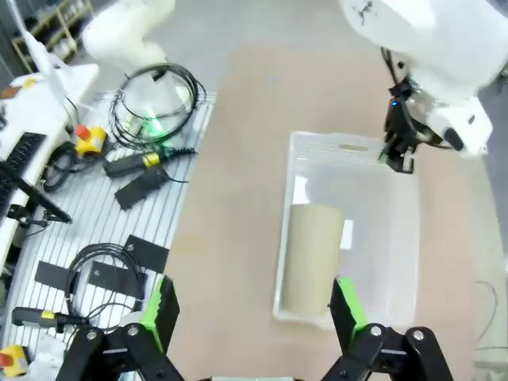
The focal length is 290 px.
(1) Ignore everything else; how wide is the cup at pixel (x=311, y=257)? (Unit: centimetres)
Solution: About 7.5 centimetres
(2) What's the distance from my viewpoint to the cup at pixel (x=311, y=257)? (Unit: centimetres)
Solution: About 38.9 centimetres
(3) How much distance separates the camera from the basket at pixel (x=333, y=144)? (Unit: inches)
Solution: About 17.6 inches
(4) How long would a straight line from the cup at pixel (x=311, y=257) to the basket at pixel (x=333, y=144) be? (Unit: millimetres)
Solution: About 186 millimetres
